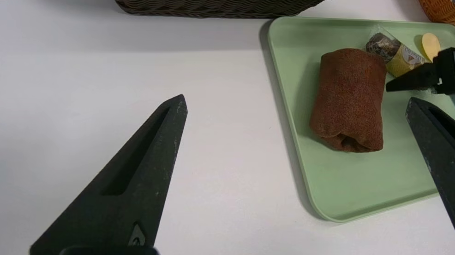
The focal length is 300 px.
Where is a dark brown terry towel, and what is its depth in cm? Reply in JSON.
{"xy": [345, 119], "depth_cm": 31.5}
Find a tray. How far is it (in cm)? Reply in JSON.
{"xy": [359, 183], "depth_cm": 35.1}
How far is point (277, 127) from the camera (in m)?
0.346
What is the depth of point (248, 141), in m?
0.328
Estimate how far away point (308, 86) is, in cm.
38.0
